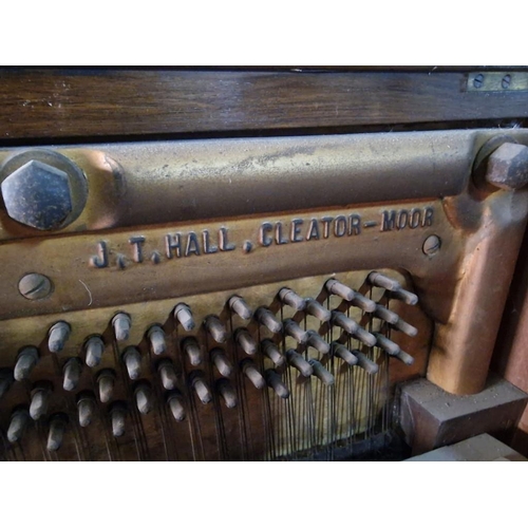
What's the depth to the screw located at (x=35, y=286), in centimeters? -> 33 cm
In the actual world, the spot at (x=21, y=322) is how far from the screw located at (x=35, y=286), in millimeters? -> 23 mm
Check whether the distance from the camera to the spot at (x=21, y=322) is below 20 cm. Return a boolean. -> False
